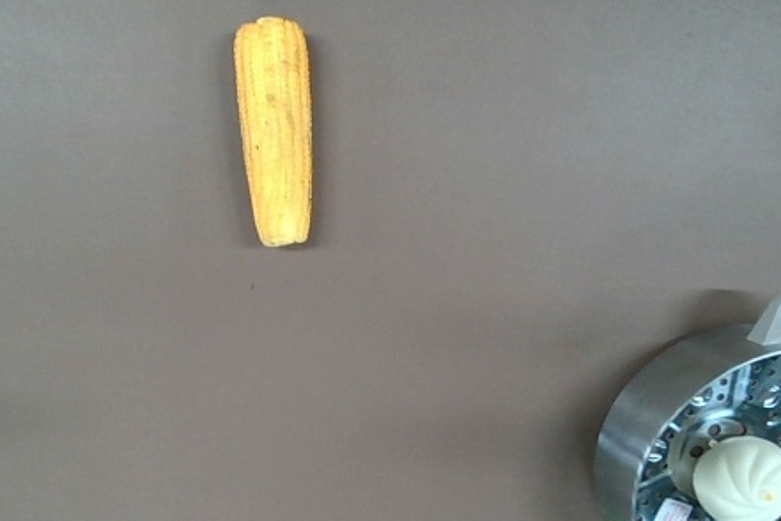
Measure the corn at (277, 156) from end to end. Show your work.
Physical size: about 15.2 cm
Opposite edges: (268, 18), (284, 244)
Apparent size = sqrt((284 - 268)^2 + (244 - 18)^2) = 227 px
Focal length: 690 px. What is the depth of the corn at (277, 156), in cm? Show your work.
Depth = focal length * physical size / apparent size = 690 * 15.2 / 227 = 46.2 cm
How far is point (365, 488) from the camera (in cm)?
59.7
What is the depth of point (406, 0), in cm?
49.2
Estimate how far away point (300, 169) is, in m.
0.484
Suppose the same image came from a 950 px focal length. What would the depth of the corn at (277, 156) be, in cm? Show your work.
Depth = focal length * physical size / apparent size = 950 * 15.2 / 227 = 63.6 cm
